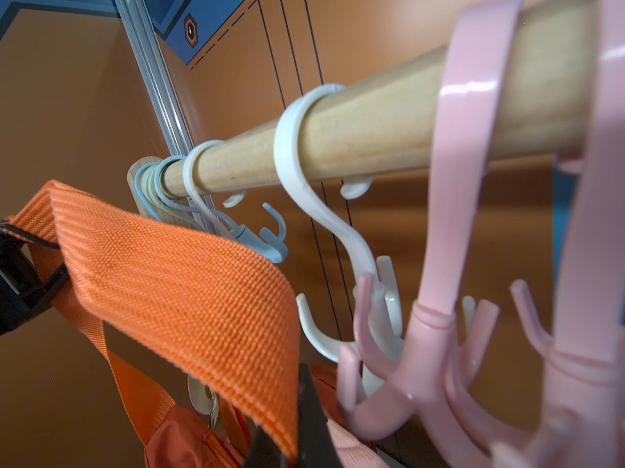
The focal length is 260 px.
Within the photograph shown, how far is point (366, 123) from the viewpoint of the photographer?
73 millimetres

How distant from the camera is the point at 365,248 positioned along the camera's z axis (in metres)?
0.115

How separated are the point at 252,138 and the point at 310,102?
36 mm

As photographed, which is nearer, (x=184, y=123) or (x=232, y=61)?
(x=232, y=61)

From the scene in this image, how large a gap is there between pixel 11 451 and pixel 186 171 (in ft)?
2.074

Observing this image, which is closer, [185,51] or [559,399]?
[559,399]

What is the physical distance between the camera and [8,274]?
0.171 metres

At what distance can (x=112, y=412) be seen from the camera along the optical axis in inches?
20.38

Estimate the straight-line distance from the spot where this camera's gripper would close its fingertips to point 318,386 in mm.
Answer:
252

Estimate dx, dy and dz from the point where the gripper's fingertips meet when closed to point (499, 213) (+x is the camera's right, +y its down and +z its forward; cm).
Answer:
(18.2, -6.7, 16.6)

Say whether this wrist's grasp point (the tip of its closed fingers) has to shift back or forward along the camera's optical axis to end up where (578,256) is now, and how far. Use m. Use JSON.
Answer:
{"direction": "back", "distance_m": 0.038}

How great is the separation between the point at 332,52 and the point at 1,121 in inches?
21.14

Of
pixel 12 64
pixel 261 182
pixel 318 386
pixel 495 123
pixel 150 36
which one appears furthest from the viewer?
pixel 150 36

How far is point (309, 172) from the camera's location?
9.5cm

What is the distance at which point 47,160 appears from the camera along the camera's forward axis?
16.77 inches

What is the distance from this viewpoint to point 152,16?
19.68 inches

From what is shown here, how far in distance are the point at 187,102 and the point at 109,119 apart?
15.5cm

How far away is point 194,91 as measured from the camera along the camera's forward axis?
0.501m

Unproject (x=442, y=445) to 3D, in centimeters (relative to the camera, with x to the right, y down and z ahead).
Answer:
(4.3, 6.7, 9.4)

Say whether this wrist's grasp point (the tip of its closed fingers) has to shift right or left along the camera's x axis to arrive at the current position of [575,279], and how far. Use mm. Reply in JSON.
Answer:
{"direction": "right", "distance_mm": 62}

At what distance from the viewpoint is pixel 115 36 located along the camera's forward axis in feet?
1.621

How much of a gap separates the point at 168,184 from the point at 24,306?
0.128m

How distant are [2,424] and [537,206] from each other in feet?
2.610

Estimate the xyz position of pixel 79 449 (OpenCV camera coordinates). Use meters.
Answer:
(-0.452, 0.390, 0.479)

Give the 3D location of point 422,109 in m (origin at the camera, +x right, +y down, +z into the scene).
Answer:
(0.025, -0.027, 0.063)

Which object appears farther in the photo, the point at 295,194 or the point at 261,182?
the point at 261,182

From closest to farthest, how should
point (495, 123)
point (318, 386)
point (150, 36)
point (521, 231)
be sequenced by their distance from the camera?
1. point (495, 123)
2. point (521, 231)
3. point (318, 386)
4. point (150, 36)
